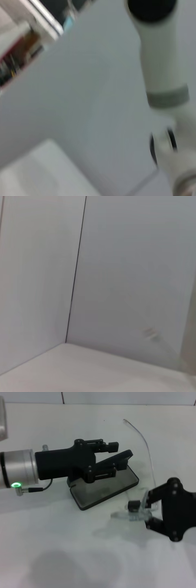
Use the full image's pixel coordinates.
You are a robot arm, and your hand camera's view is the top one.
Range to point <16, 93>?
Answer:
0.72 meters.
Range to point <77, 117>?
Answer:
0.71 meters.
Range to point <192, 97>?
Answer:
0.68 meters.
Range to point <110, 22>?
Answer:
0.68 meters.
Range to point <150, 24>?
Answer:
0.34 meters.
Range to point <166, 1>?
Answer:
0.34 meters.
